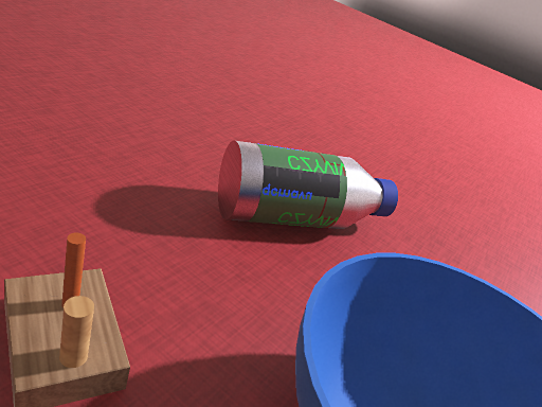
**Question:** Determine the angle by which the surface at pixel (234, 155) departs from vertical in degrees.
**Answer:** 0°

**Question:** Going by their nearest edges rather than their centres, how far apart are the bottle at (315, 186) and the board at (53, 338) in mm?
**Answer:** 98 millimeters

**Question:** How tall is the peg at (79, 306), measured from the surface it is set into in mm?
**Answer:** 31 millimeters

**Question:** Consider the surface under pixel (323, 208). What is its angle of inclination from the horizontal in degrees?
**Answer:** 84°

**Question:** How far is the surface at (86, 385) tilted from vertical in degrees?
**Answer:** 0°

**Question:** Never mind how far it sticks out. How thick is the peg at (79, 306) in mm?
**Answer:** 11 millimeters

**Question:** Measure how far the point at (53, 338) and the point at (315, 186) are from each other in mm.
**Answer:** 188 millimeters

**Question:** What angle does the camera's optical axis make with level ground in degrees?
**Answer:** 32°

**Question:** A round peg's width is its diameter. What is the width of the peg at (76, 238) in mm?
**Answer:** 7 millimeters

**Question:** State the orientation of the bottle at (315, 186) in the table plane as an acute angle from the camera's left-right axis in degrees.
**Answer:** 15°

